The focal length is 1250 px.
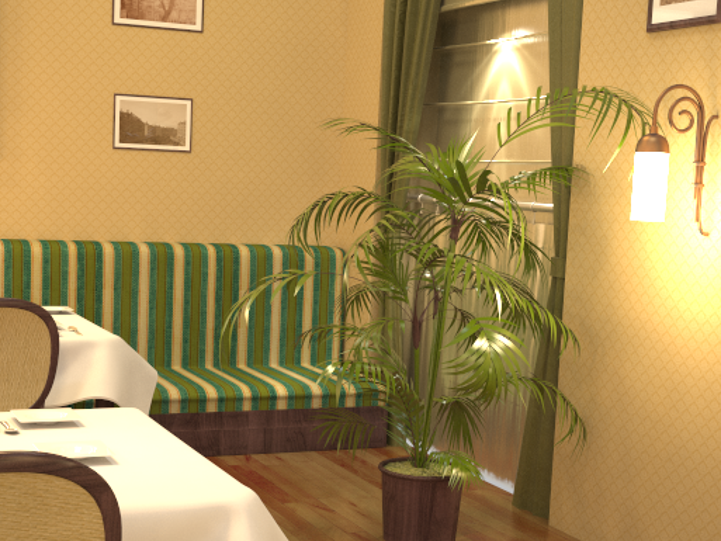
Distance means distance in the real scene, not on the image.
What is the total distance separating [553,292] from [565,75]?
912mm

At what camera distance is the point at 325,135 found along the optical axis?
7.21 m

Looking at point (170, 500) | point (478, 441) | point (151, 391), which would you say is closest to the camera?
point (170, 500)

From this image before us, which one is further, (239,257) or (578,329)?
(239,257)

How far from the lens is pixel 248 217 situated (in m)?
7.06

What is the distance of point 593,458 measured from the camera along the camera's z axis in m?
4.98

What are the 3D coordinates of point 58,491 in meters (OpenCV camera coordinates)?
(-0.51, 0.37, 2.08)

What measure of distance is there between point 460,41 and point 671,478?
281cm

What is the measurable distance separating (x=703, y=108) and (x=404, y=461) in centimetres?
182

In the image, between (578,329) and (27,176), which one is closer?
(578,329)

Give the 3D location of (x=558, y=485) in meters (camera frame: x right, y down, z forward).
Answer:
(0.83, 0.90, 5.20)

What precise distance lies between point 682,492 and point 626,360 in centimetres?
57

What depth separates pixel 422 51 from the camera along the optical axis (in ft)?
21.3

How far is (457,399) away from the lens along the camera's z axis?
5.19 metres

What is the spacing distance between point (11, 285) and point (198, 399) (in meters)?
1.15

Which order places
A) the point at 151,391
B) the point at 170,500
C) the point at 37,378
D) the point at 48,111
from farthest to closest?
the point at 48,111
the point at 151,391
the point at 37,378
the point at 170,500

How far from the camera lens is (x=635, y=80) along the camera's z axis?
15.7 feet

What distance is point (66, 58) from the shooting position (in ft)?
21.5

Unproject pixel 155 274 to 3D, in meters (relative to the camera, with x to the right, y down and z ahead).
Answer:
(-1.10, 0.02, 6.67)

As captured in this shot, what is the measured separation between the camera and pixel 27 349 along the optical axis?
4442mm

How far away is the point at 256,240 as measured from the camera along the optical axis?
7.09 m

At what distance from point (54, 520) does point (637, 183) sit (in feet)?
8.81
